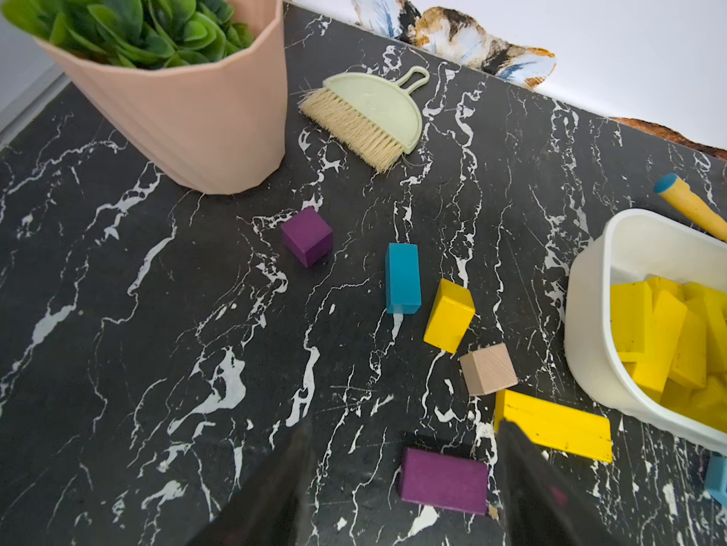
If the image were rotated 180 degrees in its own plane, which side of the yellow building block located at (566, 429) would the purple block located at (441, 480) be on, left or right?

right

To slide the peach plant pot located at (202, 116) to the horizontal centre of the photo, which way should it move, left or right?

right

To tow the yellow building block located at (566, 429) further from the centre of the photo, which side of it should the rope be tied to, left or right?

right

Looking through the wrist camera, on which side of the gripper would you find the green hand brush located at (363, 107): left or right?

left

